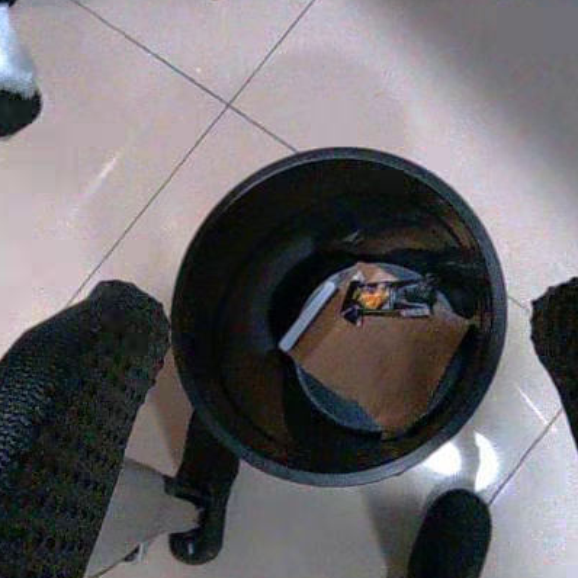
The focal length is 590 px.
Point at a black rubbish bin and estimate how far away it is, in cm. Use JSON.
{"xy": [321, 211], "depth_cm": 54.3}
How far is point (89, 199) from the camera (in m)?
0.80
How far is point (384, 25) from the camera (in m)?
0.74
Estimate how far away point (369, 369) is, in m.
0.61
